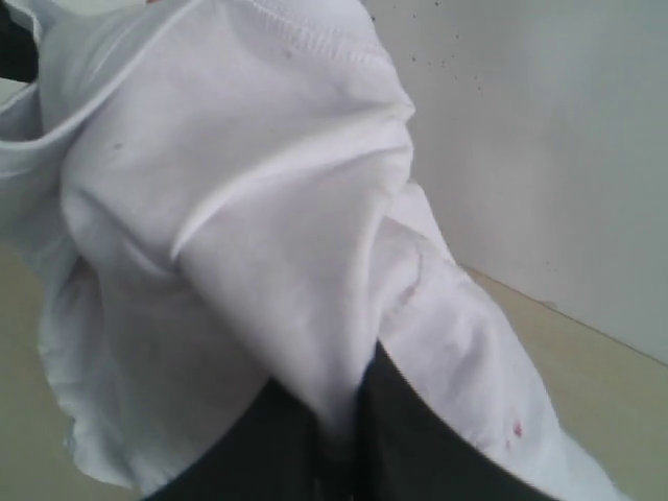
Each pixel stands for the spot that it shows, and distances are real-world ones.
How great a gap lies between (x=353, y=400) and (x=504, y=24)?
534 mm

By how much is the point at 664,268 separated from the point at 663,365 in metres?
0.14

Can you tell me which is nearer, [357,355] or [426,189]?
[357,355]

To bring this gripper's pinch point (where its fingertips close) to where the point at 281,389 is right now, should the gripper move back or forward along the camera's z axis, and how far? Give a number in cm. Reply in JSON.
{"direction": "back", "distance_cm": 3.1}

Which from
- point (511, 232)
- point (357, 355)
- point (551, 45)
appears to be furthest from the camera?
point (511, 232)

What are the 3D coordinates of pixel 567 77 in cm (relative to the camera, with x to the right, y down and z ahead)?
(23.2, -14.9, 51.4)

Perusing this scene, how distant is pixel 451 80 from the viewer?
1.991ft

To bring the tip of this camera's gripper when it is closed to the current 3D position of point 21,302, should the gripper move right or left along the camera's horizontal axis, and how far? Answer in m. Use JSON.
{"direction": "left", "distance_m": 0.450}

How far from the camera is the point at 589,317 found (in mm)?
633

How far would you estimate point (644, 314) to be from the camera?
58.0 centimetres

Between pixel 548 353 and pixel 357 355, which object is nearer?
pixel 357 355

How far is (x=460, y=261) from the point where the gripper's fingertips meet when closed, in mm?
641

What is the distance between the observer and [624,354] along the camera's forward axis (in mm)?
617

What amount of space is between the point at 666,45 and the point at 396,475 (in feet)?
1.66

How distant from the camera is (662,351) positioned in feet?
1.93

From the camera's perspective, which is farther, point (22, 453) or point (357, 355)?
point (22, 453)

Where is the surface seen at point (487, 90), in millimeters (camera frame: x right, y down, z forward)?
(174, -155, 580)

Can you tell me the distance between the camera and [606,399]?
571mm

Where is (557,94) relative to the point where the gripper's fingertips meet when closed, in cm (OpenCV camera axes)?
(22.8, -17.0, 40.8)

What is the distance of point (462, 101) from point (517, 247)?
19.7cm

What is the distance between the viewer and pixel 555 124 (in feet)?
1.79

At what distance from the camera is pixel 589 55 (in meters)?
0.49

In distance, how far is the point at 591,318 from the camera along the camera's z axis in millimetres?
631

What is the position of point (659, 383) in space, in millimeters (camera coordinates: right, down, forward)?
(367, 175, 584)

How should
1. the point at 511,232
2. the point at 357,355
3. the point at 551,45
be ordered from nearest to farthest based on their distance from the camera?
the point at 357,355, the point at 551,45, the point at 511,232

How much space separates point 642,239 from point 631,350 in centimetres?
16.1

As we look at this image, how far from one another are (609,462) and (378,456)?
0.56 meters
